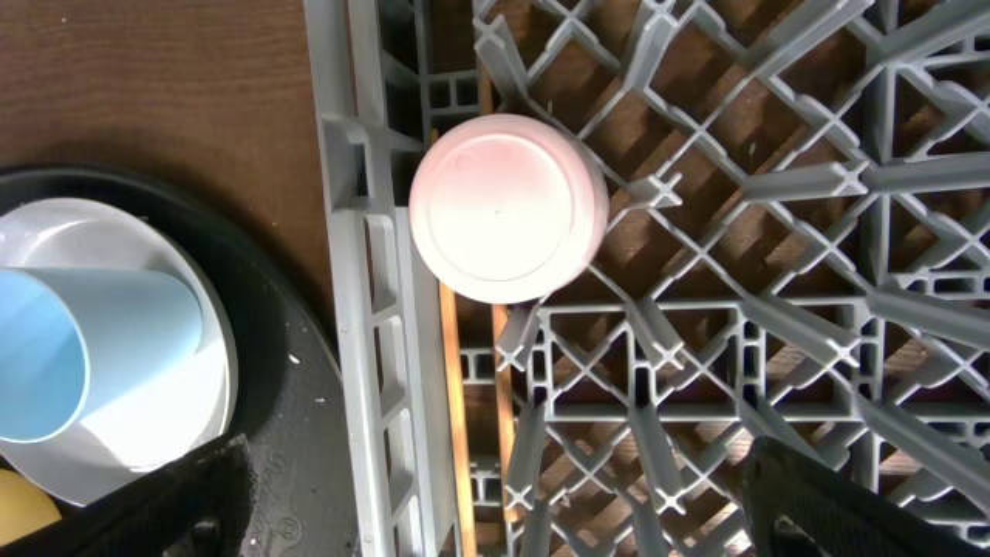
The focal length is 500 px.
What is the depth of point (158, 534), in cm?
7.0
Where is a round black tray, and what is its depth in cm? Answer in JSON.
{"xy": [290, 420], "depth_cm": 29.4}
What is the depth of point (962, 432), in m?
0.221
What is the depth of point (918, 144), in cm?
21.3
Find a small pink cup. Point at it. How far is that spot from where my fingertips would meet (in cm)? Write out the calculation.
Where the fingertips would meet: pixel (489, 461), depth ~ 9.5 cm
Small pink cup: pixel (511, 195), depth ~ 15.1 cm
Forward = object depth - fingertip depth = 15.1 - 9.5 = 5.6 cm
Right of the fingertips ~ 0.6 cm
Down from the fingertips ~ -5.9 cm
Distance = sqrt(forward**2 + right**2 + down**2) = sqrt(5.6**2 + 0.6**2 + (-5.9)**2) = 8.2 cm
